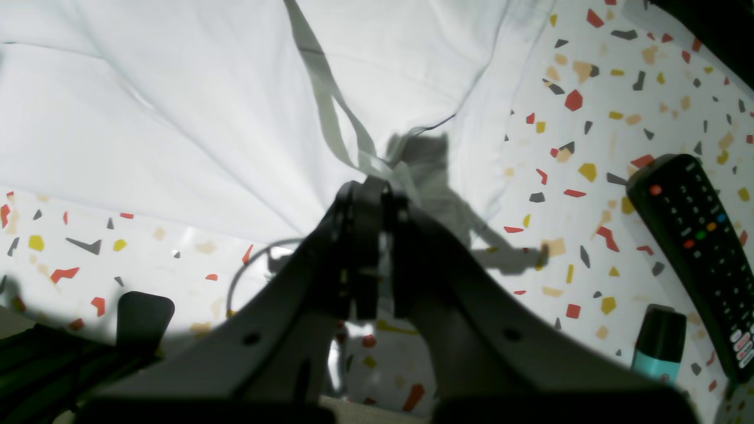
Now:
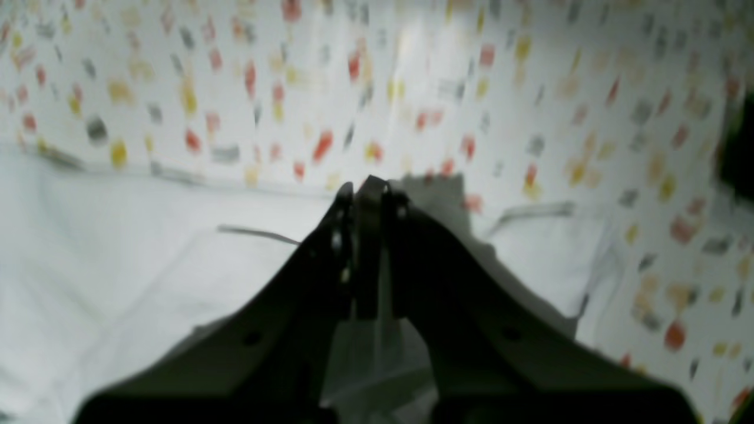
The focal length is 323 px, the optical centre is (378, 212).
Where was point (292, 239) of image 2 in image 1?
[274, 3]
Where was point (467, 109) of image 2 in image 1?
out of view
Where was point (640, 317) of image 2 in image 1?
[550, 90]
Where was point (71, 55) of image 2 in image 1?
out of view
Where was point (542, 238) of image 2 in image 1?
[486, 21]
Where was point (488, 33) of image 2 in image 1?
out of view
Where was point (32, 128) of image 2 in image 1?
out of view
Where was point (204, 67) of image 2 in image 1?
out of view
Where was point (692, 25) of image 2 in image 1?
out of view
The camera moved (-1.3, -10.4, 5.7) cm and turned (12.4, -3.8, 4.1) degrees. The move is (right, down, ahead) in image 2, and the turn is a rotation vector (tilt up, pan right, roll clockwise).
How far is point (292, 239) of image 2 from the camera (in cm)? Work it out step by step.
Same point in image 1: (274, 3)
Lens distortion: small
Without the rotation = (274, 3) rotated by (-12.4, 3.8, -4.1) degrees = (296, 100)
Shift in y = 100 - 239 = -139 px
Pixels from centre = 100 - 212 = -112 px
Depth = (focal length * move down - pixels from centre * move ahead) / shift = (323 * (-10.4) - (-112) * 5.7) / (-139) = (-3359.2 - (-638.4)) / (-139) = -2720.8 / (-139) = 19.6 cm
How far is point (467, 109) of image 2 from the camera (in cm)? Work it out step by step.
Same point in image 1: out of view, so can't triangulate
Depth: about 21.2 cm
